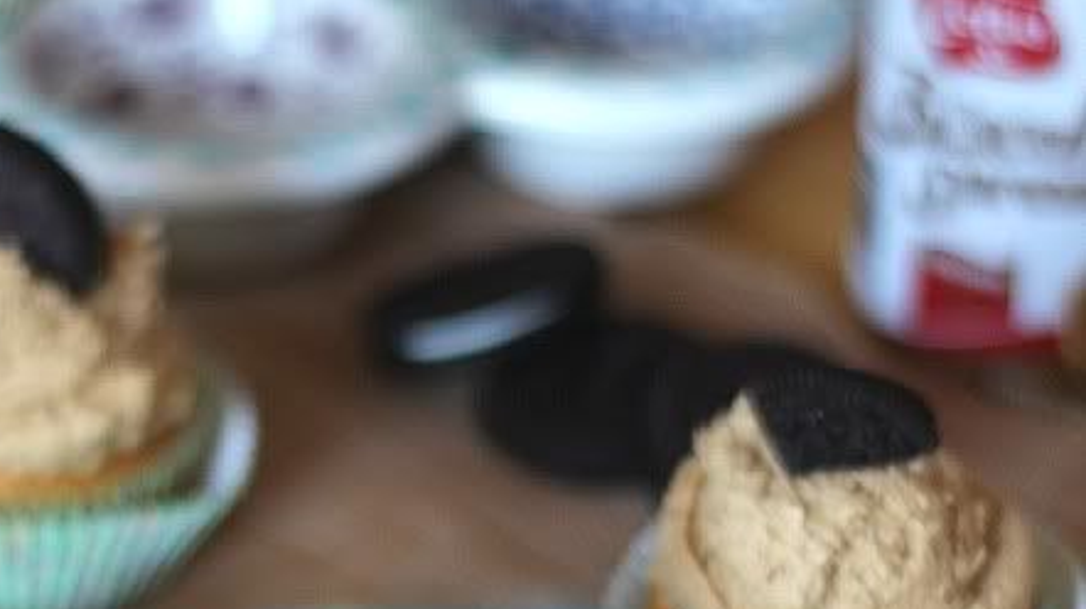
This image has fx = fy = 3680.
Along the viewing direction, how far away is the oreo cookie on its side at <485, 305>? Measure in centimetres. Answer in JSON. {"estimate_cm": 70.7}
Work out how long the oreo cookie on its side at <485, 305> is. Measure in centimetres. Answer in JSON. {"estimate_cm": 4.7}
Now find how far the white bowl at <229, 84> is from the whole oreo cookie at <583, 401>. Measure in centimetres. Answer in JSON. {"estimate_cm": 12.1}
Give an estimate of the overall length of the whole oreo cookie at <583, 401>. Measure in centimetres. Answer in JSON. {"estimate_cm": 4.3}
